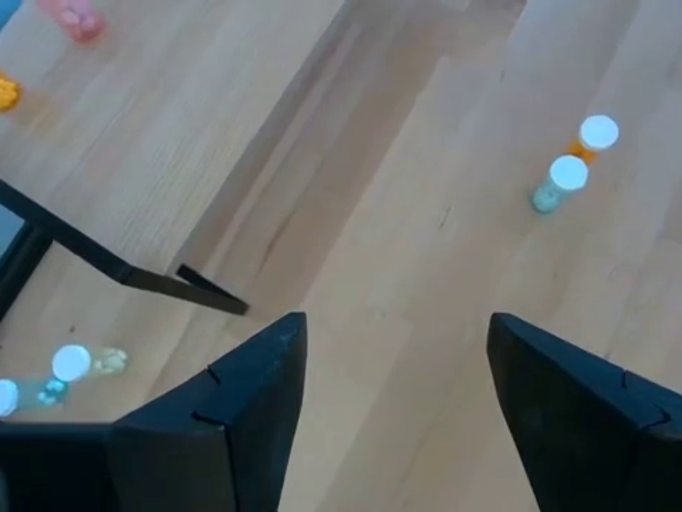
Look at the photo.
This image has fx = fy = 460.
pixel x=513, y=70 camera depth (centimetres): 42.0
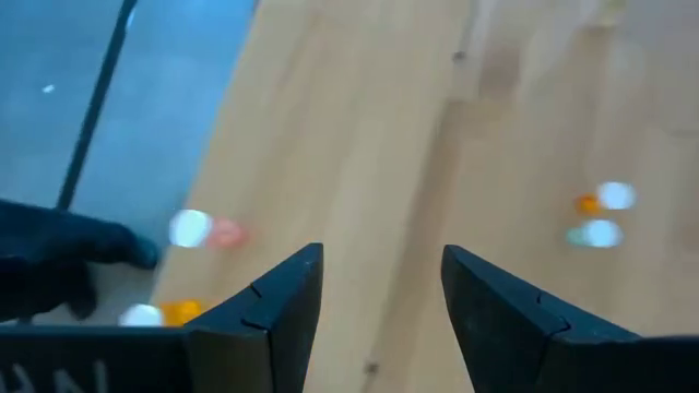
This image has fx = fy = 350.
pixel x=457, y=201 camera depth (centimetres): 42.5
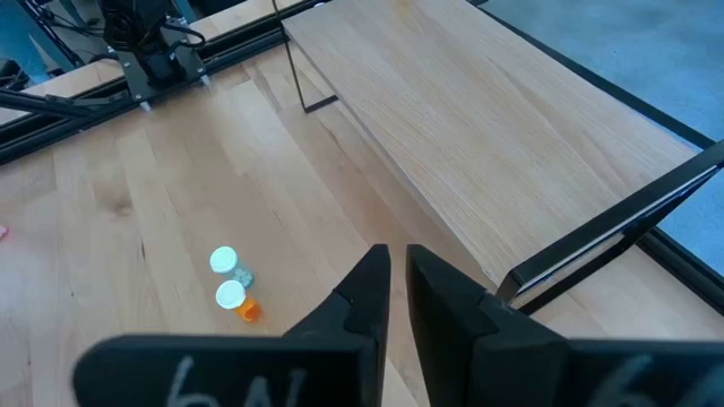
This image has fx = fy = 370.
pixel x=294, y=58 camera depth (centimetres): 65.2
